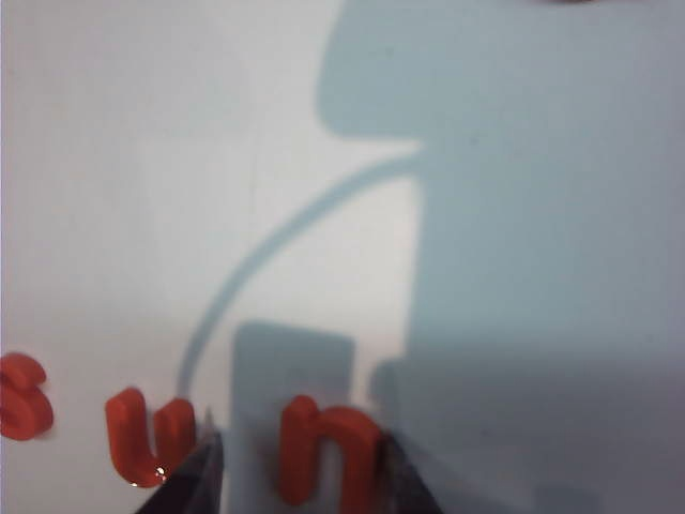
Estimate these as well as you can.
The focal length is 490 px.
(1) Relative to the camera, is pixel [569, 140] farther off than pixel [370, 408]? Format: JSON
Solution: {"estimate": false}
(2) Pixel [489, 315] from pixel [645, 401], distance (metres)? Format: JSON
Solution: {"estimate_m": 0.029}
(3) Depth estimate for pixel [645, 401], please. [metres] Format: JSON
Solution: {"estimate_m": 0.083}
(4) From the camera, how far is pixel [484, 231] (metres)? Format: JSON
Solution: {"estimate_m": 0.086}
